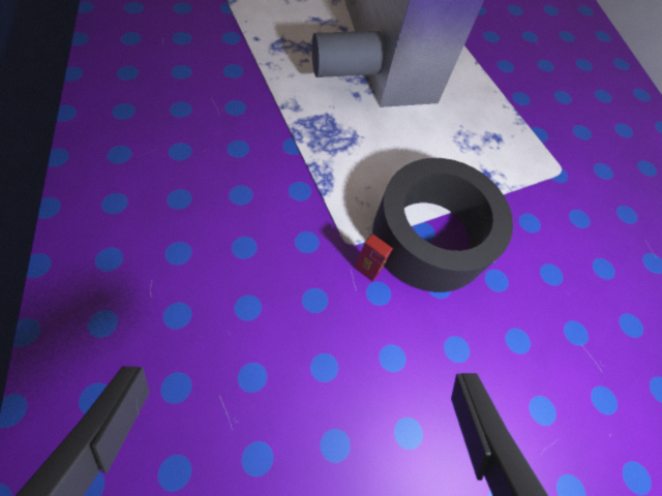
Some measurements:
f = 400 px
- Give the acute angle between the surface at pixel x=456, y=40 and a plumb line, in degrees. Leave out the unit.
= 0
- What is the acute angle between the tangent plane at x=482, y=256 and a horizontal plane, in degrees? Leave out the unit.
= 0
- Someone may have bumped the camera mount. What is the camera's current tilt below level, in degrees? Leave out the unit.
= 63
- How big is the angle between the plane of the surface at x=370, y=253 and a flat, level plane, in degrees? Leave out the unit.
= 89
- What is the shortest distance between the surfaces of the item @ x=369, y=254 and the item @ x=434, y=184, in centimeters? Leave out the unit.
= 0.8
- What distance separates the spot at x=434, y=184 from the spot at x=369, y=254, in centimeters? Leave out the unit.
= 10.1
